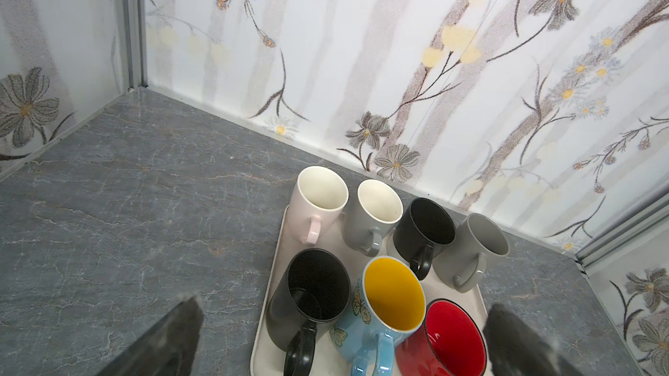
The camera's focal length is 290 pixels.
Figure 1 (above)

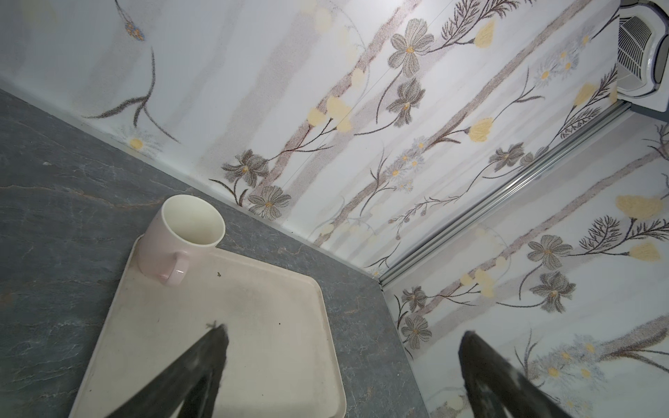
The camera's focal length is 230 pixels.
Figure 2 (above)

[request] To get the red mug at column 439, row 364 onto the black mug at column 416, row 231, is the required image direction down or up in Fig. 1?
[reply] up
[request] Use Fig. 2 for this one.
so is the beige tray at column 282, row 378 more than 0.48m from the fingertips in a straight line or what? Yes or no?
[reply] No.
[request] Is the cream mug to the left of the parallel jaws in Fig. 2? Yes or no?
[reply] Yes.
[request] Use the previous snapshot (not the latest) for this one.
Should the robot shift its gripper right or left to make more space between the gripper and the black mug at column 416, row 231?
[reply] left
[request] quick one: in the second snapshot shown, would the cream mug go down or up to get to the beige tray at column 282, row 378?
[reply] down
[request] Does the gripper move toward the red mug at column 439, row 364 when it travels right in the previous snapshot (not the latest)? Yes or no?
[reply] Yes.
